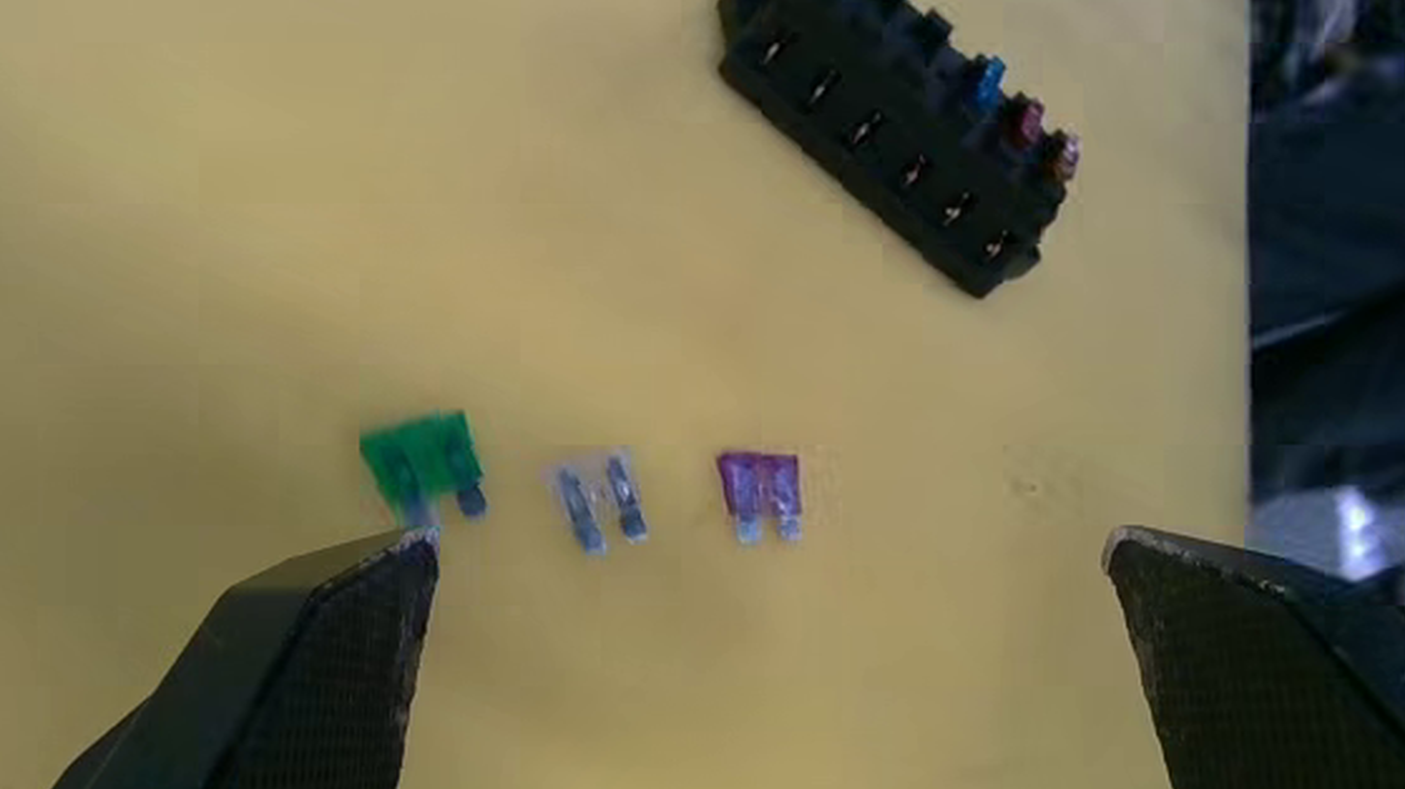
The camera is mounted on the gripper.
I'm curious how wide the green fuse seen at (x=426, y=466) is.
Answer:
About 17 mm.
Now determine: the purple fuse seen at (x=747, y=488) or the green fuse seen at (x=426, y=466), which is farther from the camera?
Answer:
The purple fuse.
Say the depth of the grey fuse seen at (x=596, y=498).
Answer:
About 185 mm.
